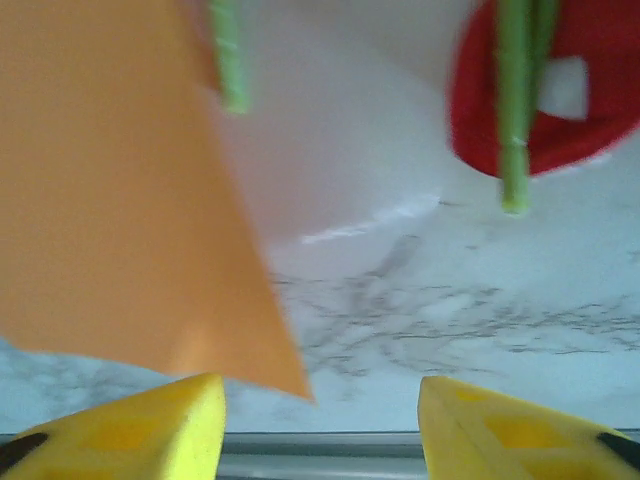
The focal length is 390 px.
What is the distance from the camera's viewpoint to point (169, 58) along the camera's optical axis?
4.42 inches

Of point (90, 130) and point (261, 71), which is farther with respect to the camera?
point (90, 130)

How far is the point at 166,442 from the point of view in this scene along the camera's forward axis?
63 mm

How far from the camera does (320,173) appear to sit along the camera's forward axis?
0.391ft

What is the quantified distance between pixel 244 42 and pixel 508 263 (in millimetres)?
98

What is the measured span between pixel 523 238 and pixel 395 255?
0.038 meters

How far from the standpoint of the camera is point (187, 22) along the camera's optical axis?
4.14 inches

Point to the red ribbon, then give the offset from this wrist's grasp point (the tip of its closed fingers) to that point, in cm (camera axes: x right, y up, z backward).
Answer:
[611, 75], offset (6.1, 7.1, 1.1)

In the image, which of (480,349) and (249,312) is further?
(249,312)

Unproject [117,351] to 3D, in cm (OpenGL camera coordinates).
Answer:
(-10.8, -5.8, -20.9)

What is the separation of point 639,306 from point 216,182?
0.135m

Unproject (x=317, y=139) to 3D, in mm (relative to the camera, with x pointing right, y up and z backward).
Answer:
(-1, 30, -113)

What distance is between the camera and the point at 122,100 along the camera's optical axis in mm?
123

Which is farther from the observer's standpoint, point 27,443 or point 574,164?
point 574,164

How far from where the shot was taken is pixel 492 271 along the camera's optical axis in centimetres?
12.1

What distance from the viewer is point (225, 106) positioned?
0.380 ft

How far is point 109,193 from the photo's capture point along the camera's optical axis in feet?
0.483

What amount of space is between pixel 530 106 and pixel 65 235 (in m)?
0.179
